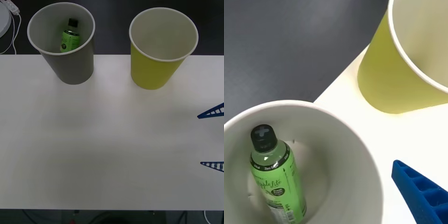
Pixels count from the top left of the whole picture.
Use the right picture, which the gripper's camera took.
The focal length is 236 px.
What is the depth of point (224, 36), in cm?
135.7
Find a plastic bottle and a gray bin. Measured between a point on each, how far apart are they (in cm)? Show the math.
Plastic bottle: at (276, 183), depth ~ 31.5 cm
Gray bin: at (343, 220), depth ~ 33.3 cm
Offset in the image plane ~ 11.0 cm
Depth offset = 33.3 - 31.5 = 1.8 cm
Total distance = sqrt(offset in the image plane**2 + depth offset**2) = sqrt(11.0**2 + 1.8**2) = 11.1 cm
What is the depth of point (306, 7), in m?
1.471
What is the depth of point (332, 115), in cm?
26.4
